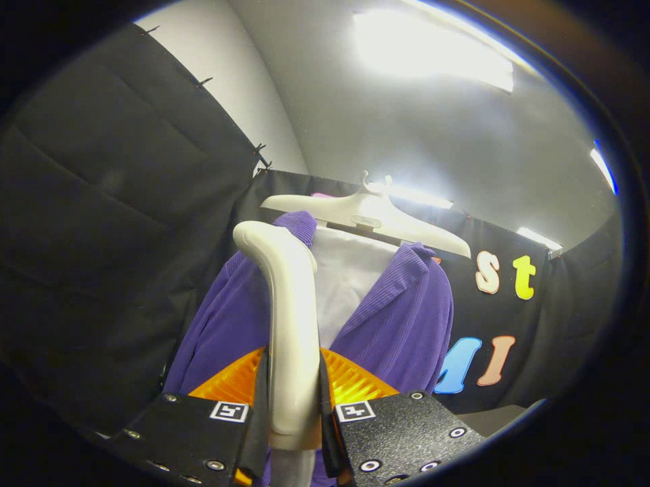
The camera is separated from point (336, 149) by 115.8 in.
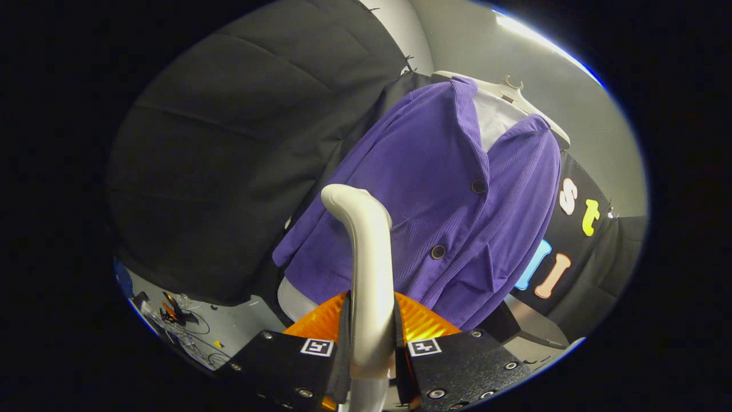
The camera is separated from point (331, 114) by 28.4 in.
